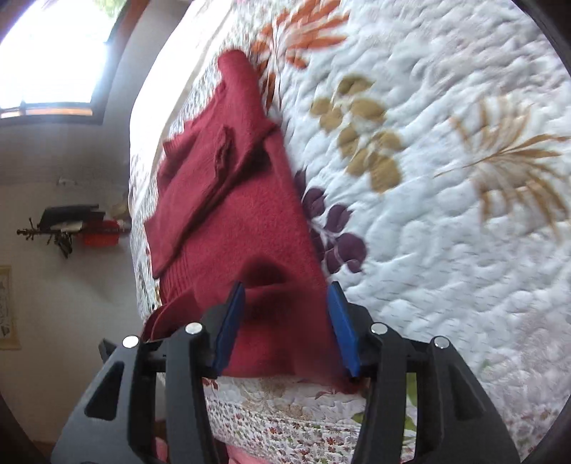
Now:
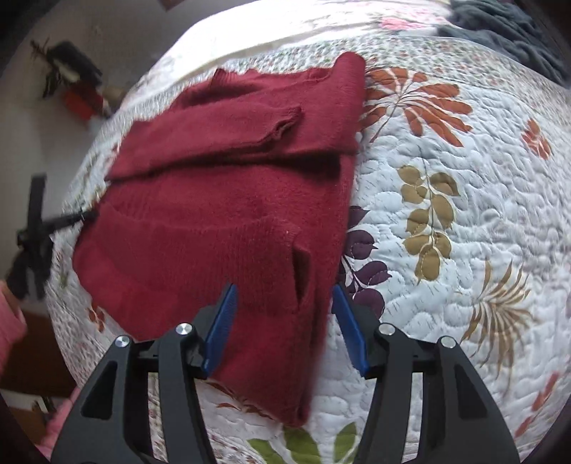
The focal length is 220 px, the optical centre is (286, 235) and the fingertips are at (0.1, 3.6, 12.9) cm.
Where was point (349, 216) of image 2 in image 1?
[296, 185]
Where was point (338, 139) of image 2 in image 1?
[252, 131]
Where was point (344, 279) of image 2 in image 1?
[321, 239]
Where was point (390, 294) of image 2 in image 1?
[362, 227]
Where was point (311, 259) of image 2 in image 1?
[287, 241]
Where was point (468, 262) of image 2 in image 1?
[431, 136]
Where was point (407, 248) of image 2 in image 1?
[352, 173]
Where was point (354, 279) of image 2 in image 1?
[327, 235]
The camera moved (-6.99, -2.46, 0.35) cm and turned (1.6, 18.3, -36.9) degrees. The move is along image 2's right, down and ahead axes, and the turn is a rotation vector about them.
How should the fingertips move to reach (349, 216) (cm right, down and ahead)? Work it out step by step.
In image 1: (296, 185)
Lens distortion: small
With the camera's turn undone = (296, 185) rotated by (-1.6, -18.3, 36.9) degrees = (256, 184)
Disparity in x = 256 - 349 = -93 px
Pixels from centre = 256 - 286 = -30 px
Depth = (focal length * move right - pixels from centre * move ahead) / disparity = (220 * (-6.99) - (-30) * 0.35) / (-93) = (-1537.8 - (-10.5)) / (-93) = -1527.3 / (-93) = 16.4 cm
Right of the camera ≈ 4.9 cm
Down from the camera ≈ -1.4 cm
From the fingertips = (right, down, depth) - fingertips = (4.9, -1.4, 16.4) - (0.1, 3.6, 12.9) = (4.8, -5.0, 3.5) cm
Is that point where the fingertips would close? no
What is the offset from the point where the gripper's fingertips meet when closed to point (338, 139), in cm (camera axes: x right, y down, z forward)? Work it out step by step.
In image 1: (252, 131)
Lens distortion: small
With the camera's turn undone = (252, 131) rotated by (-1.6, -18.3, 36.9) degrees = (254, 111)
Disparity in x = 254 - 338 = -84 px
Pixels from centre = 254 - 286 = -32 px
Depth = (focal length * move right - pixels from centre * move ahead) / disparity = (220 * (-6.99) - (-32) * 0.35) / (-84) = (-1537.8 - (-11.2)) / (-84) = -1526.6 / (-84) = 18.2 cm
Right of the camera ≈ 4.7 cm
Down from the camera ≈ -8.7 cm
From the fingertips = (right, down, depth) - fingertips = (4.7, -8.7, 18.2) - (0.1, 3.6, 12.9) = (4.6, -12.3, 5.3) cm
Is that point where the fingertips would close? no
